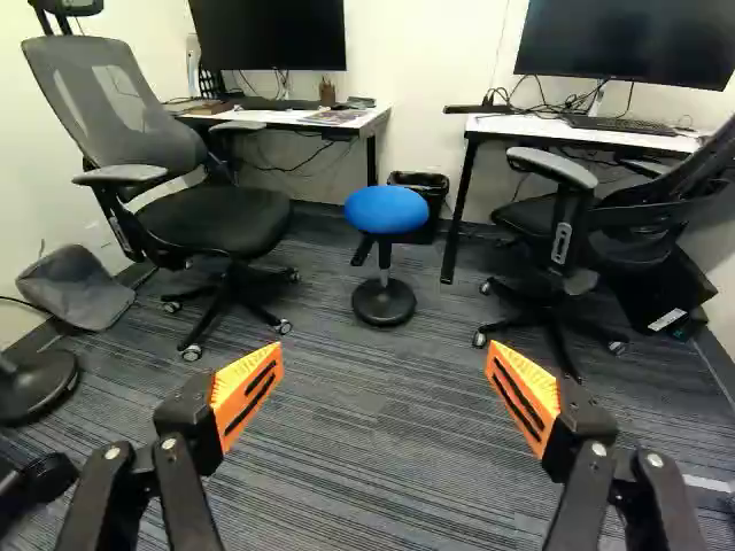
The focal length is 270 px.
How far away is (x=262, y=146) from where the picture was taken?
1.977 meters

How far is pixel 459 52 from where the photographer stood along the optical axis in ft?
4.473

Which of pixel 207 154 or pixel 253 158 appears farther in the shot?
pixel 253 158

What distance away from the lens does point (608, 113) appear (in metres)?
1.280

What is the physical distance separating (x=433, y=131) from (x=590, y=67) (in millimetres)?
758

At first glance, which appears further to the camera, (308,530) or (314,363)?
(314,363)

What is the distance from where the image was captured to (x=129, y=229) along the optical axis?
0.825 meters

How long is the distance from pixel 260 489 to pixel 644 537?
101.0cm

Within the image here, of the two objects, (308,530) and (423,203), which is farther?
(423,203)

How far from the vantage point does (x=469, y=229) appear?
1.929 meters

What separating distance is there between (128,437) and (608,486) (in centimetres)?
133.1

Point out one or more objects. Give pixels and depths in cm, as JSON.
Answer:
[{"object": "blue stool", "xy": [385, 210], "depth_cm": 95.1}]

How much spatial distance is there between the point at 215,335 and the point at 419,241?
4.304ft

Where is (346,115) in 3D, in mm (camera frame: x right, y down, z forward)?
(-155, -859, 1366)

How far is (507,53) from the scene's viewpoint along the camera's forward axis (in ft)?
4.282

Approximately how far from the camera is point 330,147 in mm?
1857

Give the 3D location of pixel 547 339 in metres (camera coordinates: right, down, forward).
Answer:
(0.783, 0.241, 1.255)

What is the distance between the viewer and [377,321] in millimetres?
1257
